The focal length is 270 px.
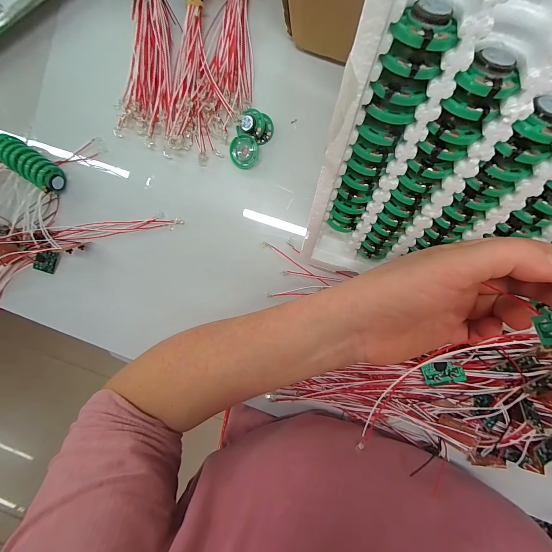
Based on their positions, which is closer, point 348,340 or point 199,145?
point 348,340

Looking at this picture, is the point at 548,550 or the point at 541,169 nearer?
the point at 541,169

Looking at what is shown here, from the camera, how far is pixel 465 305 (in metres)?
0.186

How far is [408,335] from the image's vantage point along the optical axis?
0.571ft

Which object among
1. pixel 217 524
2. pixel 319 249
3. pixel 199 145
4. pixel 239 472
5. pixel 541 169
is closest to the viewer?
pixel 541 169

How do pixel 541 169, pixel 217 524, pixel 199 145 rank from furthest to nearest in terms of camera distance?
pixel 199 145
pixel 217 524
pixel 541 169

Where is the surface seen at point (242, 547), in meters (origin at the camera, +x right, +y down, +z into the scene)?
(-0.017, 0.140, 0.142)

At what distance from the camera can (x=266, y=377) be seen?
19.6cm

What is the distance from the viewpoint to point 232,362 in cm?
19.7

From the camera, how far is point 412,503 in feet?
0.579

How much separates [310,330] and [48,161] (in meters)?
0.309

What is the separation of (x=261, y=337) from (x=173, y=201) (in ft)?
0.568

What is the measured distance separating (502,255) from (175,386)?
0.719ft

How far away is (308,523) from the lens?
0.148 metres

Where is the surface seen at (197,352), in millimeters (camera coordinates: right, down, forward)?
(-59, 58, 207)

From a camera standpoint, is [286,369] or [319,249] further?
[319,249]

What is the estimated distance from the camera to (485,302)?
7.29 inches

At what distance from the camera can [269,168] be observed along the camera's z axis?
27.2 cm

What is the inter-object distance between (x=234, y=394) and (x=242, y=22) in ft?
1.042

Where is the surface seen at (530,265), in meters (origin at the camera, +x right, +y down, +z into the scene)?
(0.123, -0.005, 0.133)

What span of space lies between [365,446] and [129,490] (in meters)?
0.162

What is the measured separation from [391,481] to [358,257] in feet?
0.539

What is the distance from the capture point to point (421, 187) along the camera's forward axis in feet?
0.524
